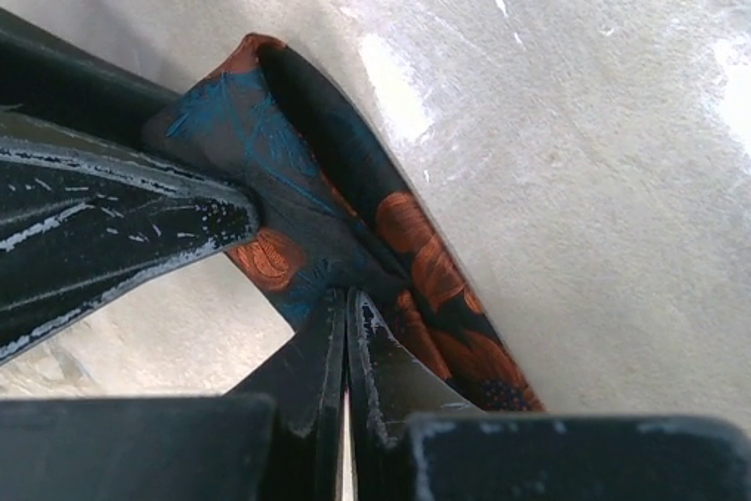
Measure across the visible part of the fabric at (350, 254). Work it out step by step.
Physical size ≈ 4.4 cm
Opposite edges: (277, 308), (418, 204)
Size in the image = √((418 − 277)² + (308 − 204)²) = 175 px
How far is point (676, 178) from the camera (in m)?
0.12
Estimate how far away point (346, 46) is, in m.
0.14
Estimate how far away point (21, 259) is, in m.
0.12
